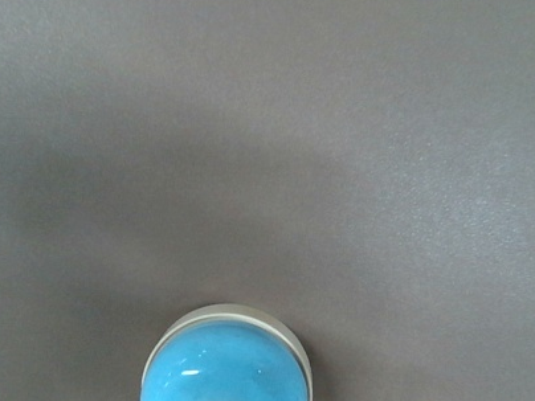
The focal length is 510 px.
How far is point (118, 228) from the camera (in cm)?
19.1
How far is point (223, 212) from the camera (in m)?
0.189
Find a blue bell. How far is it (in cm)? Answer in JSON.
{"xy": [227, 395], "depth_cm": 15.8}
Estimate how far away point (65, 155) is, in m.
0.188
